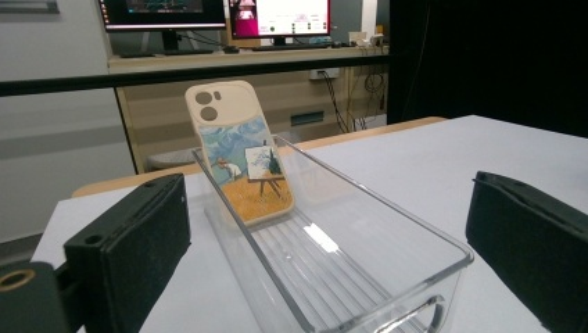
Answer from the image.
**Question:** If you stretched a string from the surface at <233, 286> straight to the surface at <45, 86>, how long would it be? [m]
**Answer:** 1.019

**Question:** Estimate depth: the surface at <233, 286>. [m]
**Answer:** 0.236

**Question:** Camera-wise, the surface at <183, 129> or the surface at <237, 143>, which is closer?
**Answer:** surface at <237, 143>

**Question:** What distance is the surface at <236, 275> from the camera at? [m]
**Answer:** 0.245

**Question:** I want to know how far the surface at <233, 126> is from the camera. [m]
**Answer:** 0.334

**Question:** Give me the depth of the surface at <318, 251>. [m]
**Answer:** 0.270

